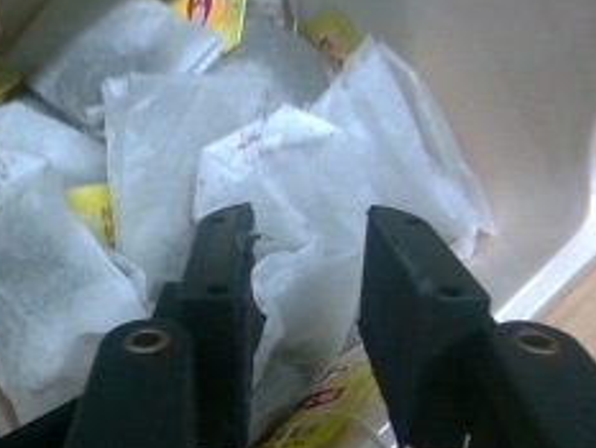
At which pixel can you see any box wall, and how far away, in cm? Format: JSON
=> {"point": [507, 44], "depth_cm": 12.4}
